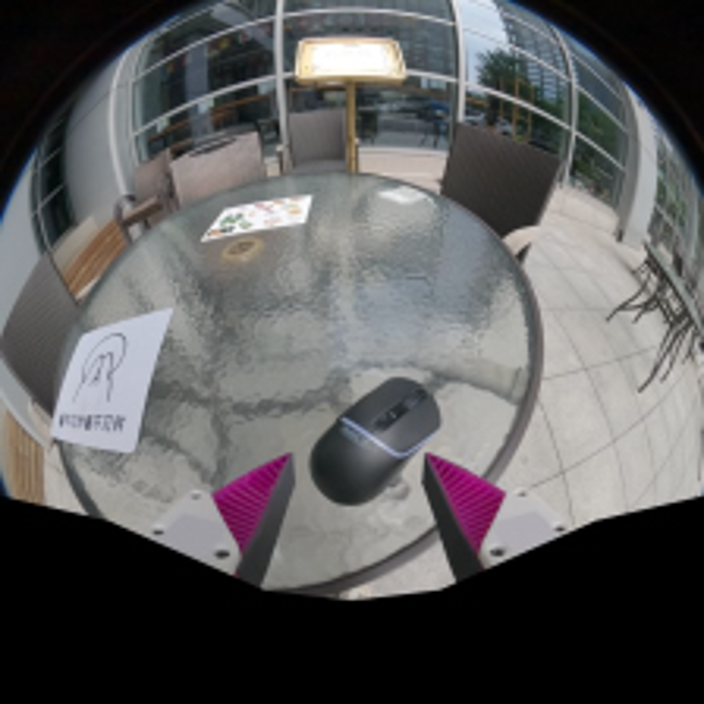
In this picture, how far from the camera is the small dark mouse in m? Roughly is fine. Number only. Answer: 0.18
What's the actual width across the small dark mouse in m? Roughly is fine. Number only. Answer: 0.06
